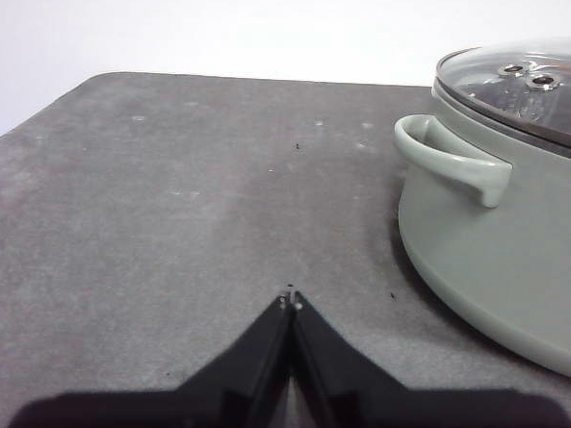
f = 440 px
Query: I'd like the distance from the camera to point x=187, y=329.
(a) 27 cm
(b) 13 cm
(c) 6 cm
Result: a
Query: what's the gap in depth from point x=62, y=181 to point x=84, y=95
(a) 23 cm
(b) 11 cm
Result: a
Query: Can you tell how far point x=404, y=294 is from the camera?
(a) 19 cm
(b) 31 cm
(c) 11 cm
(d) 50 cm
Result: b
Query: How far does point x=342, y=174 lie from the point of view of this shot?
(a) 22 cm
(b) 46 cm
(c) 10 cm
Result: b
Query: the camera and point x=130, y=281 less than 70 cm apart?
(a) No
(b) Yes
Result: b
